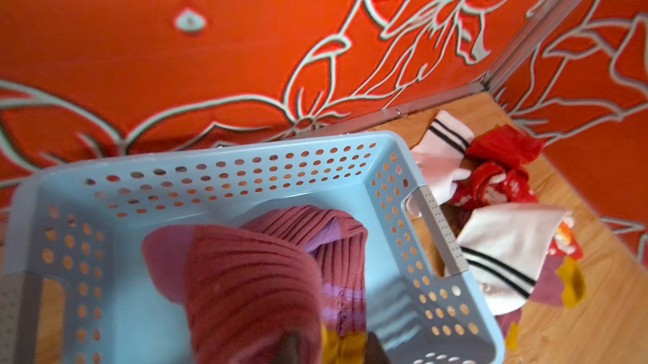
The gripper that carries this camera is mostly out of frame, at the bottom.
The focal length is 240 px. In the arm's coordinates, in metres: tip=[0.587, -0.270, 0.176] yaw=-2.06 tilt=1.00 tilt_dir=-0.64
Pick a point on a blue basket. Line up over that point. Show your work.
Blue basket: at (203, 156)
Spot straight below the gripper: (292, 349)
Error right in the image ~ -0.087 m
Error up in the image ~ 0.125 m
Image right, in the arm's axes = (cos(yaw), sin(yaw)) = (cos(-2.06), sin(-2.06)) = (-0.470, -0.883)
Image up, in the arm's axes = (-sin(yaw), cos(yaw)) = (0.883, -0.470)
Move = error right * image right + error up * image up = -0.087 * (-0.470, -0.883) + 0.125 * (0.883, -0.470) = (0.151, 0.018) m
Target = tip + move = (0.587, -0.270) + (0.151, 0.018) = (0.738, -0.252) m
Distance to move = sqrt(0.151**2 + 0.018**2) = 0.152 m
Lined up before moving (within 0.02 m)? 0.152 >= 0.02, so no
